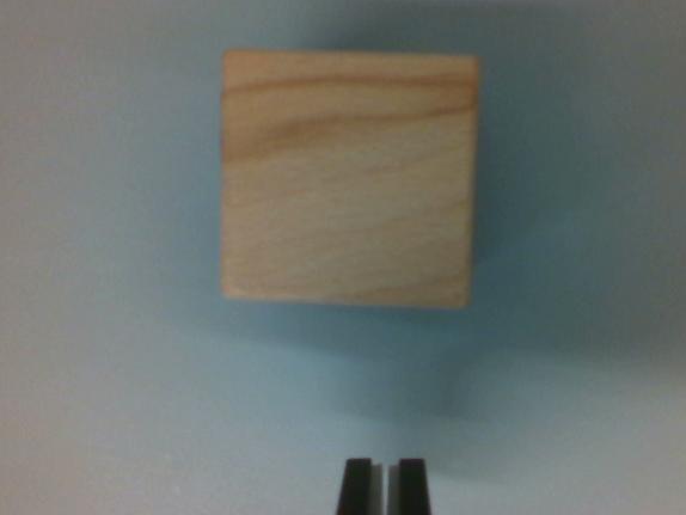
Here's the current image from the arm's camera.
The breadth of the wooden cube is about 44 millimeters.
